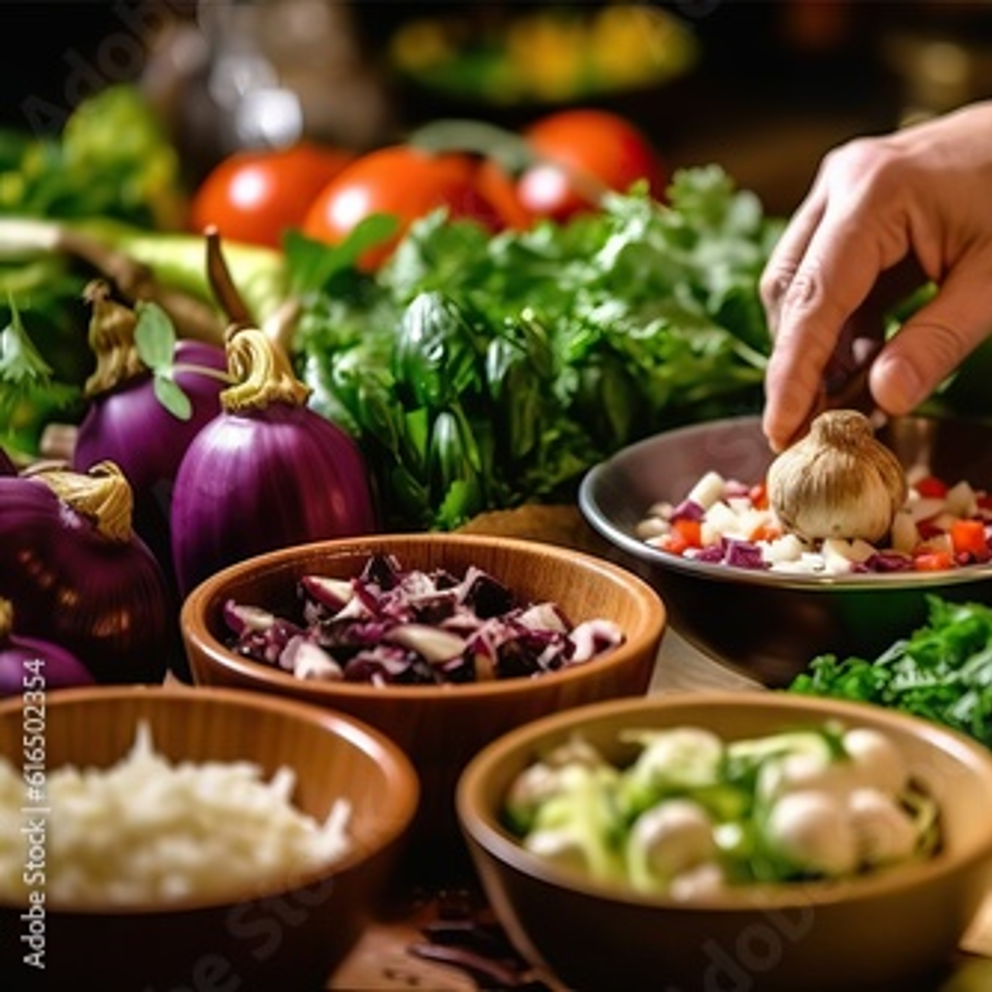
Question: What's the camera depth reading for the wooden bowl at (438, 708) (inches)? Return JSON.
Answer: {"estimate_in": 37.6}

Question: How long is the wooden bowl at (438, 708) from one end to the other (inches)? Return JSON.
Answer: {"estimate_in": 5.7}

